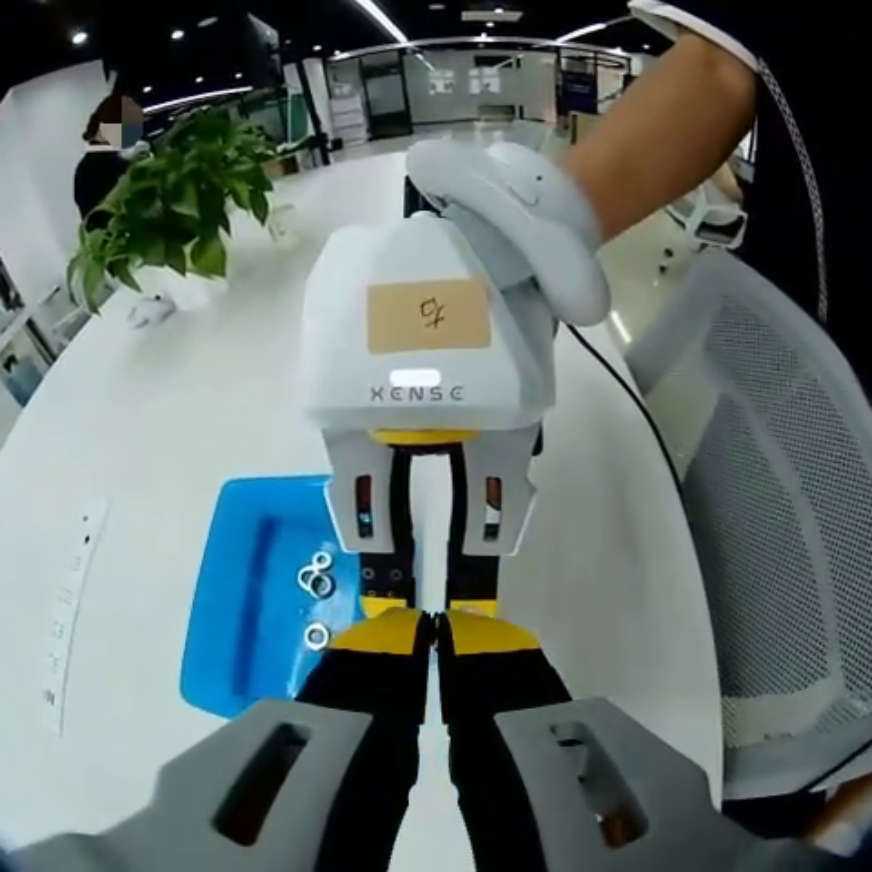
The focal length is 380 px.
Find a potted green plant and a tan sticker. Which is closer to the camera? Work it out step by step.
Potted green plant: pixel (166, 209), depth ≈ 36.0 cm
Tan sticker: pixel (413, 317), depth ≈ 7.6 cm
Depths: 7.6 < 36.0
Closer: tan sticker
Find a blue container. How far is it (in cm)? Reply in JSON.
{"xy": [247, 654], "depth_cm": 21.9}
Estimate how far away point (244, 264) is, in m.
0.654
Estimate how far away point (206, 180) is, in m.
0.381
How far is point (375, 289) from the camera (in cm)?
7.7
